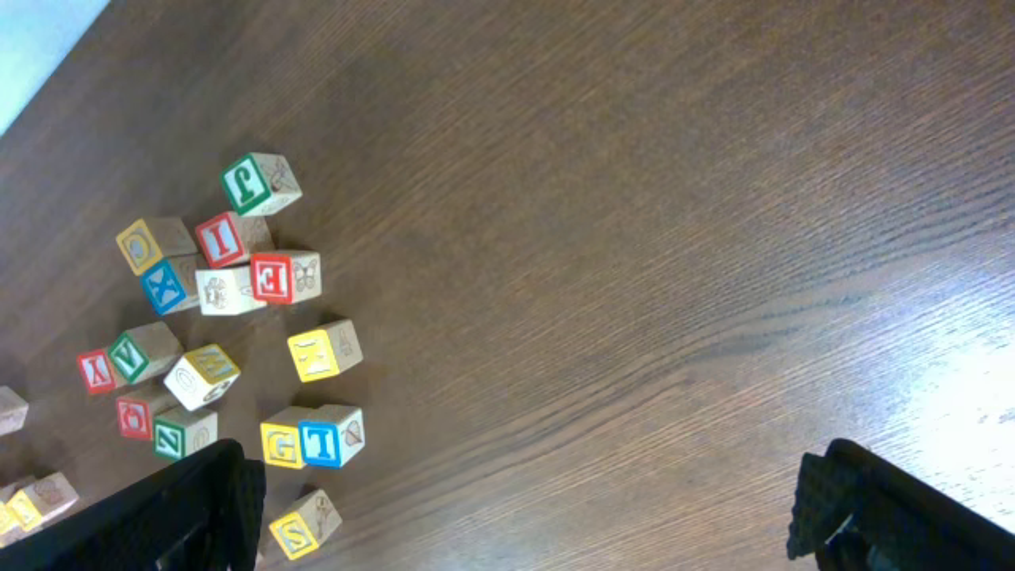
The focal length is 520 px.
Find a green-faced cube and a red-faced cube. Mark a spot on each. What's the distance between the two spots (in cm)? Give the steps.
Green-faced cube: pixel (259, 181), depth ≈ 31.4 cm
Red-faced cube: pixel (287, 268), depth ≈ 32.1 cm
Difference in the image plane ≈ 5.5 cm
Depth difference = 32.1 - 31.4 = 0.7 cm
Total distance = √(difference in the image plane² + depth difference²) = √(5.5² + 0.7²) = 5.5 cm
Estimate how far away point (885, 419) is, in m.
0.273
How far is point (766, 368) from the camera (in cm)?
28.5
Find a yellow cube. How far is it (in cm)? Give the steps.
Pixel: (325, 349)
Edge pixels: (294, 362), (357, 341)
Apparent span = √((357 - 294)² + (362 - 341)²) = 66 px
Physical span ≈ 4.1 cm
Depth = focal length × physical span / apparent span = 520 × 4.1 / 66 = 32.3 cm
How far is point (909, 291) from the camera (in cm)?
26.0
